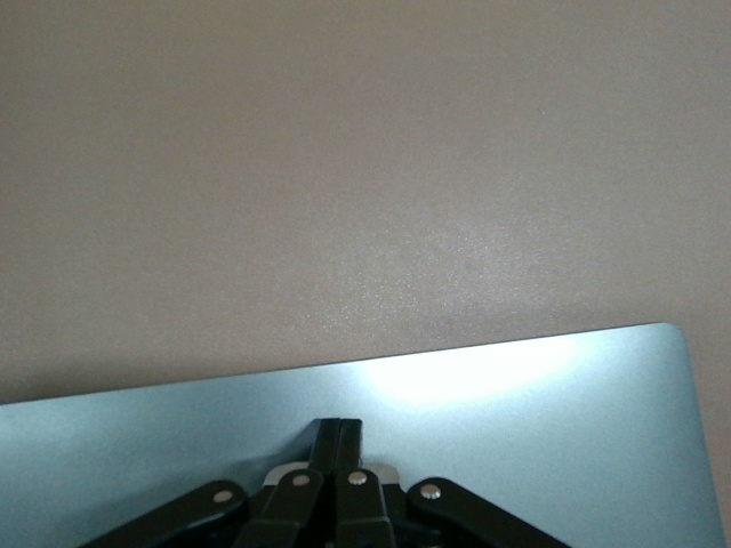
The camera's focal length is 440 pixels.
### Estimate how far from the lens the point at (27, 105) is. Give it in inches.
6.8 in

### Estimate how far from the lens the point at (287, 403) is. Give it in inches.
6.6 in

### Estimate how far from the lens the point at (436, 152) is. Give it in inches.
7.7 in

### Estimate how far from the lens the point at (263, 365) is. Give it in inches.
6.8 in

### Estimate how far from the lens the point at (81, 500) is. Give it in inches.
5.9 in

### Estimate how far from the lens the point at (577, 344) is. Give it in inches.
7.5 in

